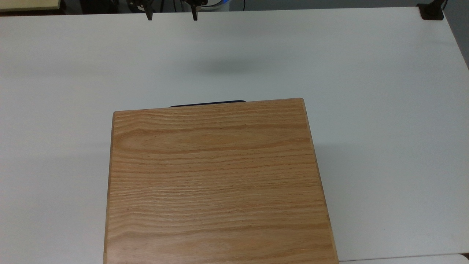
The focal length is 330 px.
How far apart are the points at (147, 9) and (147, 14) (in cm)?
0.9
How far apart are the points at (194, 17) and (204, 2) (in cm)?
4.8
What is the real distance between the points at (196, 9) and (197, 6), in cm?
0.6
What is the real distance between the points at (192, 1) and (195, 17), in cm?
4.6
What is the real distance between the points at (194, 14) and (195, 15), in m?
0.005
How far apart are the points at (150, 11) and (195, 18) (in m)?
0.093
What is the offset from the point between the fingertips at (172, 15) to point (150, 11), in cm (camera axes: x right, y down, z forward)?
-4.2, -0.6, -0.7
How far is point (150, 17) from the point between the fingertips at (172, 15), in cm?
4.4
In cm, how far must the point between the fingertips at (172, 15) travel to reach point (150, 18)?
4.4
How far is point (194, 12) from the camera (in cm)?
64.0
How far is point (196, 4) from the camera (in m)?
0.621
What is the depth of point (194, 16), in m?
0.652
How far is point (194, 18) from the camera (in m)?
0.657
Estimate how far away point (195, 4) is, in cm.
62.0
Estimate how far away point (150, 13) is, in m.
0.660
